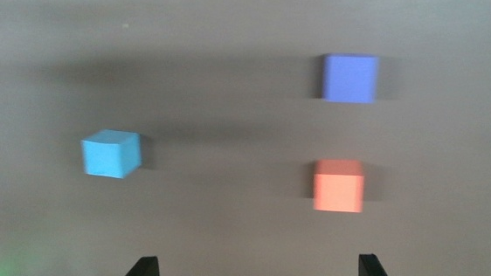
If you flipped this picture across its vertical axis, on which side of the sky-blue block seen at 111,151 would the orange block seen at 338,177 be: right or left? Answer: Left.
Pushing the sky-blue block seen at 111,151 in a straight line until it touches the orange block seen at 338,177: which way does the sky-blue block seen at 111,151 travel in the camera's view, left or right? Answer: Right.
